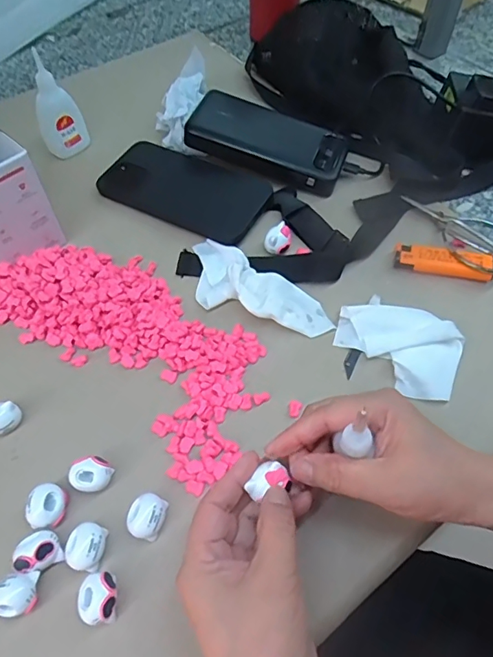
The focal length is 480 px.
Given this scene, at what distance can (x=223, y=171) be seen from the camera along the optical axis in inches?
18.12

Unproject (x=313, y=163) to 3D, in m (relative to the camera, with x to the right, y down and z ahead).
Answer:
(0.064, -0.158, 0.459)

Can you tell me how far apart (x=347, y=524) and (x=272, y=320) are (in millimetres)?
157

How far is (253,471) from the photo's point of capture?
0.28 meters

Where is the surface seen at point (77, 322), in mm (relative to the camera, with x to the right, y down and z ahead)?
(-133, -5, 379)

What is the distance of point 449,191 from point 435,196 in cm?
1.7

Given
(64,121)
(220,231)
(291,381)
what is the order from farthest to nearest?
(64,121)
(220,231)
(291,381)

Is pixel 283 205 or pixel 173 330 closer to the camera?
pixel 173 330

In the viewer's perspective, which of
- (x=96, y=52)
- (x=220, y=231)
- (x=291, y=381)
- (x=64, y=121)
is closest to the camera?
(x=291, y=381)

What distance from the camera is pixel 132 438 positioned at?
336mm

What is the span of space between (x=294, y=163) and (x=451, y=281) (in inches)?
7.09

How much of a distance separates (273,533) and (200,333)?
17.2 centimetres

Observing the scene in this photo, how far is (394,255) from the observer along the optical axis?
41.8 cm

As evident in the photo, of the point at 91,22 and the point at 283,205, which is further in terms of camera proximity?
the point at 91,22

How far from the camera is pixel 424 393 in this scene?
0.35 metres

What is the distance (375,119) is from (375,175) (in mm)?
63

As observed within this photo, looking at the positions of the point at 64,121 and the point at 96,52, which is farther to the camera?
the point at 96,52

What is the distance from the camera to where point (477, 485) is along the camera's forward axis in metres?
0.26

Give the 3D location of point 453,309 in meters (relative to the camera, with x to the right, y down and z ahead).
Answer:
(0.170, -0.016, 0.393)

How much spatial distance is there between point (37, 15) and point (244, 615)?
2.607 ft

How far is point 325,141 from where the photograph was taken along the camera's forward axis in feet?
1.55

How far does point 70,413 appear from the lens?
0.35m

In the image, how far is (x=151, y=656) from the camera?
27.1 cm
